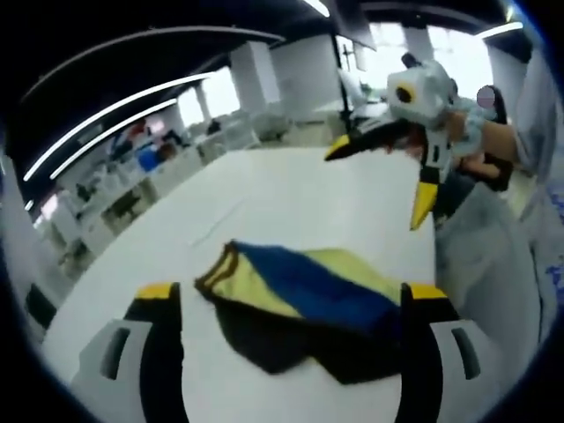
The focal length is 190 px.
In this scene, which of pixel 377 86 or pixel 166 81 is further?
pixel 166 81

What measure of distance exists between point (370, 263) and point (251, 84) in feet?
14.994

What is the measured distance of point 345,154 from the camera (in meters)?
0.258

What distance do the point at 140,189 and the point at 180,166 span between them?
0.980 meters

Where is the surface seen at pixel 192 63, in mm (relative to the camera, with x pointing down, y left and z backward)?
(-3755, 2541, -3346)

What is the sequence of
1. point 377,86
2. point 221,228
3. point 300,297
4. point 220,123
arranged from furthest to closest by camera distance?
point 377,86
point 220,123
point 221,228
point 300,297

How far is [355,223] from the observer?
0.427 meters

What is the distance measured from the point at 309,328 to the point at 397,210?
35.9cm

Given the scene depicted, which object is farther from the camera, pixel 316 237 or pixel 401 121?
pixel 316 237

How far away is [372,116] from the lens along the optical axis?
737mm

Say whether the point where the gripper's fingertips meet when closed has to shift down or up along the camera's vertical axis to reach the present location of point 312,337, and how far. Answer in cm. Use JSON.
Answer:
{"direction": "down", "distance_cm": 12.7}

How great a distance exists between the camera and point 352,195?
1.712ft

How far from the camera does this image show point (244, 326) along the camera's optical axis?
0.792 feet

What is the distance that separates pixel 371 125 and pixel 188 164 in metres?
2.445

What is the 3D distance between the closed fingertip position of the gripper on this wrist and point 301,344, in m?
0.159

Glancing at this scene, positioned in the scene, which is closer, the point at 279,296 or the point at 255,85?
the point at 279,296

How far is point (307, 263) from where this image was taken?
333 mm

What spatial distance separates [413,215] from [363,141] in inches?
5.30

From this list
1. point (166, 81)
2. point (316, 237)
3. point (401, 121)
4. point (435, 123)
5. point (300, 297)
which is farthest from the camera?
point (166, 81)

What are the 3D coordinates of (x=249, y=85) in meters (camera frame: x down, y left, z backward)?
(-2.850, 0.931, -3.688)

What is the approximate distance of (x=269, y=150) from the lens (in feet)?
3.460

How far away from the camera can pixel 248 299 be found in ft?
1.016

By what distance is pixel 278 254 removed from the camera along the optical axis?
365 millimetres

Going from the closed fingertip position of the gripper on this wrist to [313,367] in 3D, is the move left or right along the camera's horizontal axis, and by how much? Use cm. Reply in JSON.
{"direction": "right", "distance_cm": 3.7}

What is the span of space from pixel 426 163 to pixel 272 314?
28.9 cm

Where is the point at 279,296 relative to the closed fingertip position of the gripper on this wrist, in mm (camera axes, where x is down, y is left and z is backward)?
(103, 14, -172)

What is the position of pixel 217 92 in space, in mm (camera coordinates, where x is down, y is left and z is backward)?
(-3439, 2159, -4554)
